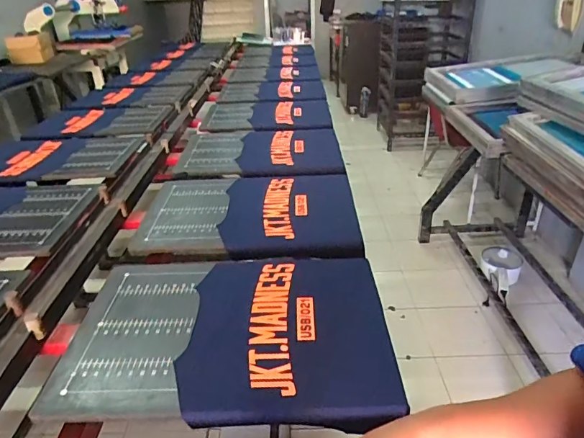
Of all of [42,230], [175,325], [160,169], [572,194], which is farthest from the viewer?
[160,169]

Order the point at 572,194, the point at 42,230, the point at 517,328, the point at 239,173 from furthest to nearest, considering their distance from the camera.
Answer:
the point at 517,328, the point at 239,173, the point at 42,230, the point at 572,194

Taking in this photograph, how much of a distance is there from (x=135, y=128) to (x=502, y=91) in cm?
181.9

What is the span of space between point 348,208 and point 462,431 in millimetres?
976

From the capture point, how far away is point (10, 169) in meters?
1.71

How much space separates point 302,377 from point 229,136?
4.560 ft

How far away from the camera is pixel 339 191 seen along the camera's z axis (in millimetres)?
1383

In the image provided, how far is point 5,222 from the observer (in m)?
1.31

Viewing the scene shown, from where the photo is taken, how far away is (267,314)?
0.89 metres

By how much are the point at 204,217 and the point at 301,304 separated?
50.4 centimetres

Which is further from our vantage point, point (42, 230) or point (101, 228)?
point (42, 230)

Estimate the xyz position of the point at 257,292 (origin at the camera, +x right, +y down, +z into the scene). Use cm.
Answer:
(-7.5, 16.3, 95.7)

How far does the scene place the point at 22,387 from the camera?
1797 millimetres

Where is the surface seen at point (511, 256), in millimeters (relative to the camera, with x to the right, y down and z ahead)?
(1233, 208, 2435)

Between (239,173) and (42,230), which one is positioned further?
(239,173)

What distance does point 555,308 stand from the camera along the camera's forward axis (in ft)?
7.32

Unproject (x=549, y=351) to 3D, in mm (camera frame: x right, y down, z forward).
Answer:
(1183, 611, 1996)

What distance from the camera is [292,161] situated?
166.7 cm

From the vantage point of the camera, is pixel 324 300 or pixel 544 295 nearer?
pixel 324 300

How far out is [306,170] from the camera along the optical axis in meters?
1.61

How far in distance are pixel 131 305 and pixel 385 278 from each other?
1.79 m

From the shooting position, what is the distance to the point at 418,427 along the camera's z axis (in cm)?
35.4

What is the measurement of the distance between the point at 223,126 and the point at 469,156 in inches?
59.55
